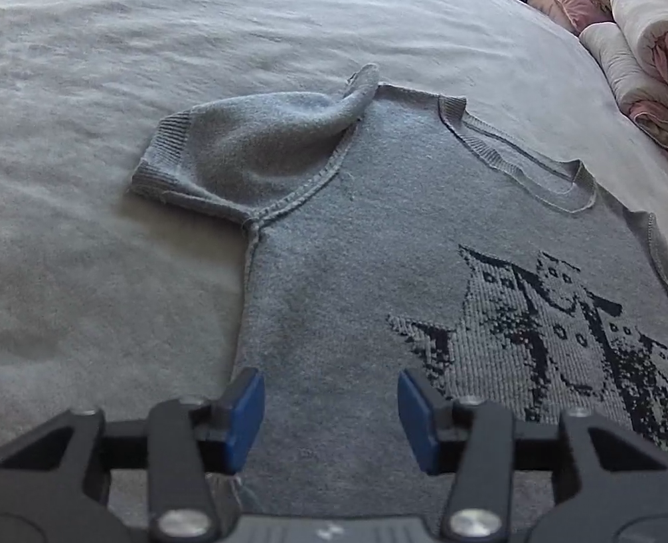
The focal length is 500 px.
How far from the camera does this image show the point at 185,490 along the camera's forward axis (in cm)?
6.8

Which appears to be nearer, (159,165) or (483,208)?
(159,165)

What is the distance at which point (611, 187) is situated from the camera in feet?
1.697

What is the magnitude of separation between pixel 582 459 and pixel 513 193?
0.335m

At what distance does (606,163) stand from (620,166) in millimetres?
46

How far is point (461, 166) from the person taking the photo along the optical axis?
1.217 ft

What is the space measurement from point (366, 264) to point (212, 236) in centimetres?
7.9

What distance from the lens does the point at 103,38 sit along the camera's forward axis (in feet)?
1.002

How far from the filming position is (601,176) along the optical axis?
52.3 centimetres

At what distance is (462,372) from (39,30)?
359 millimetres

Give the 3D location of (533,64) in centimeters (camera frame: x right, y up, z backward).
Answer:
(34.2, 35.1, -74.8)

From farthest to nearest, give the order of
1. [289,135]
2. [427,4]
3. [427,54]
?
[427,4] → [427,54] → [289,135]

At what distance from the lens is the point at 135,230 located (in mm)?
215

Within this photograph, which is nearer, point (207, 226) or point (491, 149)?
point (207, 226)

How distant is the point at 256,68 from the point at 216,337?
241 mm

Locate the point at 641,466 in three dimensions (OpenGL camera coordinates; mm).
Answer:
(56, -36, -73)

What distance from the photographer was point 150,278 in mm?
204

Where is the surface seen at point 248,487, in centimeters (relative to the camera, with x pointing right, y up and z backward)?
(-3.0, -7.7, -16.4)

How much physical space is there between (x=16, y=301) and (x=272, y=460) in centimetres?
11.9

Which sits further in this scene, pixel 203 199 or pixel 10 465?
pixel 203 199

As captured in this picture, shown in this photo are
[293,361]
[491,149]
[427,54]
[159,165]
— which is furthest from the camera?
[427,54]

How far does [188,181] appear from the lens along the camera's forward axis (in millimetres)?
241

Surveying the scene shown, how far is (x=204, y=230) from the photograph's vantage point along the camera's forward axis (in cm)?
23.3
